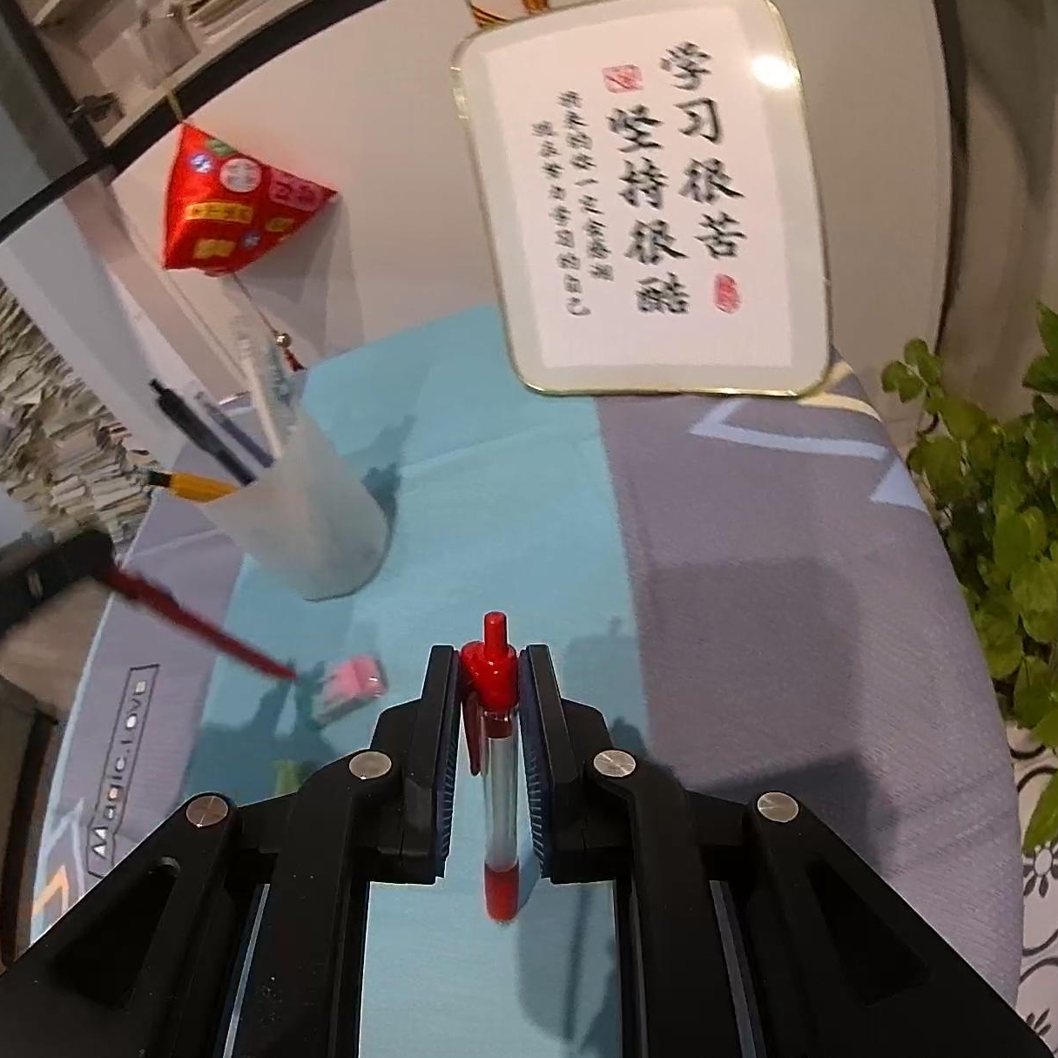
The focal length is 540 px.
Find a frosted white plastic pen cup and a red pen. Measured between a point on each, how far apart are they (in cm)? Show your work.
Frosted white plastic pen cup: at (305, 519), depth ≈ 25.0 cm
Red pen: at (488, 660), depth ≈ 11.5 cm
Gap across the image ≈ 9.4 cm
Depth gap = 25.0 − 11.5 = 13.5 cm
Distance = √(gap across the image² + depth gap²) = √(9.4² + 13.5²) = 16.5 cm
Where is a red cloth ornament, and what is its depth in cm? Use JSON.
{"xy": [232, 208], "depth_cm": 43.8}
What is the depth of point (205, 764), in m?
0.253
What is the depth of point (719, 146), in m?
0.205
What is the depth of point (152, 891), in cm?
4.8
